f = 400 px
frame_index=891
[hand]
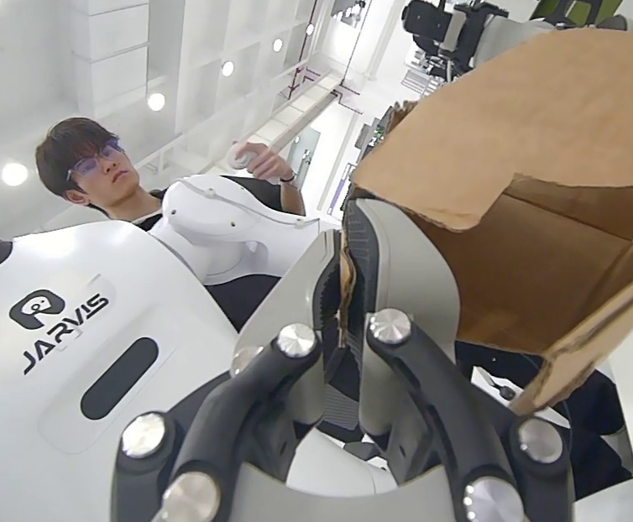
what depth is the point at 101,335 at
31.8 centimetres.
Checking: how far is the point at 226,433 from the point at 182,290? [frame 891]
33.7 centimetres.
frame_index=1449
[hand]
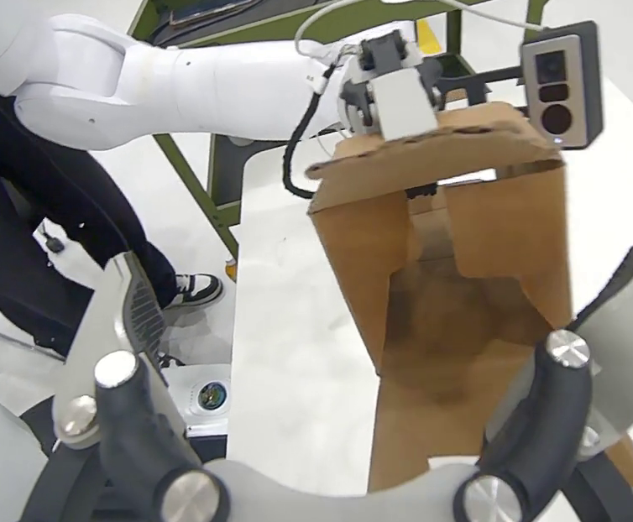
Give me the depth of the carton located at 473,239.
13.1 centimetres.
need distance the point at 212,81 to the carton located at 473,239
27.5 centimetres.
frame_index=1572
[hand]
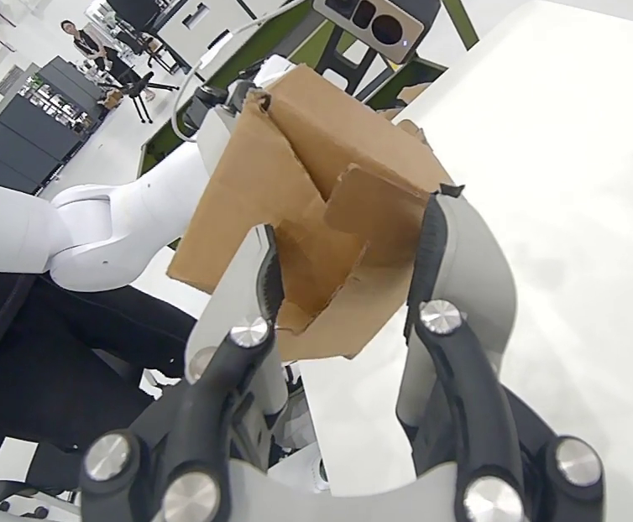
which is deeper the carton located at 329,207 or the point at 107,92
The point at 107,92.
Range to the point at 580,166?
39.0 centimetres.
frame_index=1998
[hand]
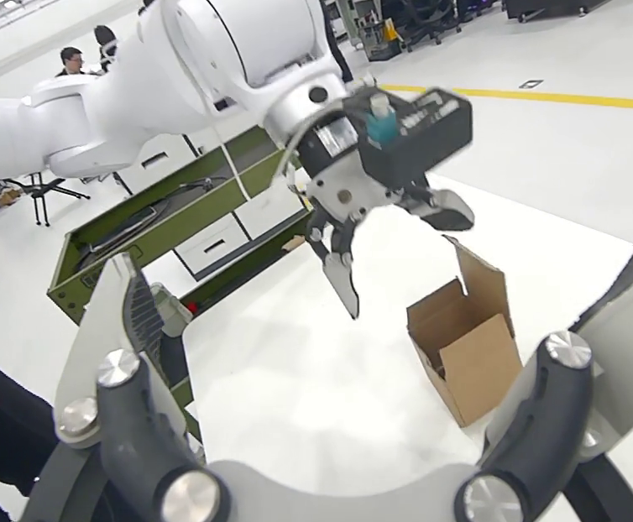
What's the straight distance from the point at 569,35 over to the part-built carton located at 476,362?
358.6 centimetres.
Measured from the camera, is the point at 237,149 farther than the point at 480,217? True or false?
True.
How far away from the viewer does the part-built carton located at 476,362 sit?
37.6 centimetres.
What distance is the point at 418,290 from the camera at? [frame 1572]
10.4 centimetres.
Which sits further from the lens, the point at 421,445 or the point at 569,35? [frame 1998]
The point at 569,35.
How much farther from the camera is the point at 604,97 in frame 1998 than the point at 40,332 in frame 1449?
109.6 centimetres.
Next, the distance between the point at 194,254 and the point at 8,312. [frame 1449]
58.1 centimetres.
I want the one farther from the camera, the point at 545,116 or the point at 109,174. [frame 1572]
The point at 109,174.
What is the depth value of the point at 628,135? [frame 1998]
161.4 centimetres.
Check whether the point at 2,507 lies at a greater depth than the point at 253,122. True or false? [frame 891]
False.
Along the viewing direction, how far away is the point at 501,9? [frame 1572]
164.2 centimetres.
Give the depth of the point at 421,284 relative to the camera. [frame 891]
9.7 centimetres.
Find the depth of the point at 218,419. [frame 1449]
67.4 centimetres.
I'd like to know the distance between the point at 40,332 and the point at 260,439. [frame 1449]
62.9 centimetres.
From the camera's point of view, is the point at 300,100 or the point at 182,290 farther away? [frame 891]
The point at 300,100.
